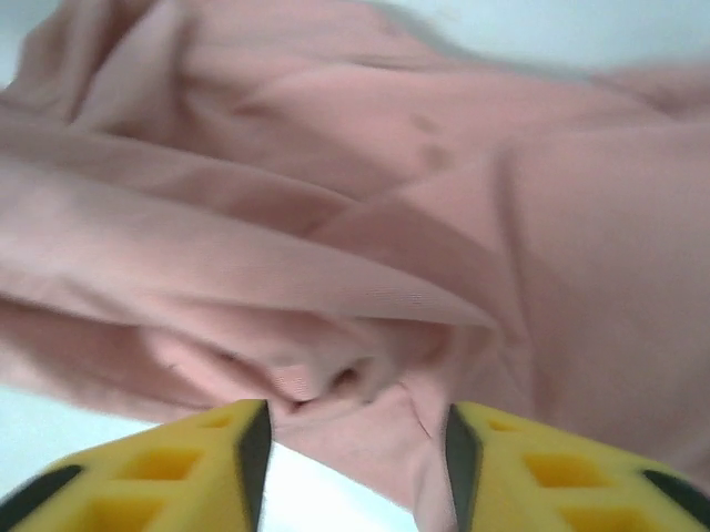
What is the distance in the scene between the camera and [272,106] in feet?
0.59

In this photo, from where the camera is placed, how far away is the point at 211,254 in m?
0.12

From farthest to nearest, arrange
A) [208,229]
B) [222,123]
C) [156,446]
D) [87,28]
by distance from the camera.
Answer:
[87,28]
[222,123]
[208,229]
[156,446]

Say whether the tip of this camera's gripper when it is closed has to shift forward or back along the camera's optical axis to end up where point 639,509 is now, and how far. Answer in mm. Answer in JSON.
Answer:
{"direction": "back", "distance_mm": 38}

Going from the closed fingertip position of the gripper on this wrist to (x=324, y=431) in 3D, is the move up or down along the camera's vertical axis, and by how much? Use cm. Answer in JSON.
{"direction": "down", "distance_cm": 3.7}

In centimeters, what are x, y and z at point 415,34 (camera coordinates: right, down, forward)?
(3.3, -12.2, 22.7)

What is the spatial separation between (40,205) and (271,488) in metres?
0.16

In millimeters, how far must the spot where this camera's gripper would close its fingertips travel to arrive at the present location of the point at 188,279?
60

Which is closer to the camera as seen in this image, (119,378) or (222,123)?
(119,378)

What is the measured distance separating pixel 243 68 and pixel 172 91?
0.119 ft

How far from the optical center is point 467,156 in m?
0.16

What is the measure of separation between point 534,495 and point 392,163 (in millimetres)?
130

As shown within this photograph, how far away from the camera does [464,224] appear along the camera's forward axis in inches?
6.14

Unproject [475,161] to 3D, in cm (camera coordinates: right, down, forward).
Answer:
(4.4, -3.8, 15.6)

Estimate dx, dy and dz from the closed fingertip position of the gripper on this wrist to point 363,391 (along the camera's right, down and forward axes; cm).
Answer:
(0.2, 0.8, 4.9)

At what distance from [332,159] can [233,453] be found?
12.5 cm

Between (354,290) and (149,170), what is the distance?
9.5 cm

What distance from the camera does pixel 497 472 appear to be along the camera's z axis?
0.07m

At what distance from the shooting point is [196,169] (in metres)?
0.16

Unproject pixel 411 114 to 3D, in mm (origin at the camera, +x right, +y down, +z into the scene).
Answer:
(22, -58, 167)

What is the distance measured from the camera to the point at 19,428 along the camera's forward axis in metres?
0.26

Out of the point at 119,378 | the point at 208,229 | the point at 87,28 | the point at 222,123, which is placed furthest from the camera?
the point at 87,28

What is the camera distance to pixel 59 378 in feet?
0.47

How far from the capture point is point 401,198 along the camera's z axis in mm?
162

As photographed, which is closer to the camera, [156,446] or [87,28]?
[156,446]

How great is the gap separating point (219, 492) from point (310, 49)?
178 mm

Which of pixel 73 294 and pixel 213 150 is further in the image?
pixel 213 150
